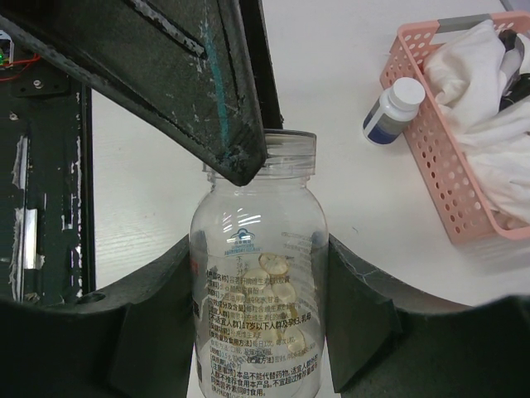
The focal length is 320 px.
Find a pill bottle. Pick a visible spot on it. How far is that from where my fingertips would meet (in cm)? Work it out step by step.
Where the fingertips would meet: at (260, 236), depth ≈ 14.9 cm
Pill bottle: at (257, 332), depth ≈ 9.8 cm
Forward = object depth - fingertip depth = 9.8 - 14.9 = -5.1 cm
Right of the fingertips ≈ 0.0 cm
Down from the fingertips ≈ 2.3 cm
Straight-line distance = √(forward² + right² + down²) = √((-5.1)² + 0.0² + 2.3²) = 5.6 cm
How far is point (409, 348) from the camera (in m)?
0.057
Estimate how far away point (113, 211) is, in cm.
37.9
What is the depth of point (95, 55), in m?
0.082
